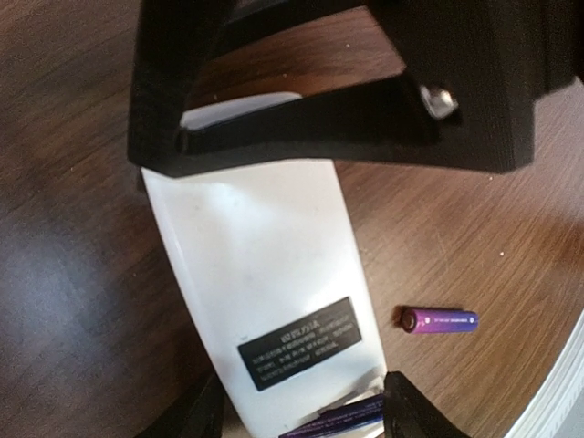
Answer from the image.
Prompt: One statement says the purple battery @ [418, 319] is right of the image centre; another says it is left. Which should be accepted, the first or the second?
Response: the first

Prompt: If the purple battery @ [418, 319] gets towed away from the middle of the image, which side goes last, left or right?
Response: left

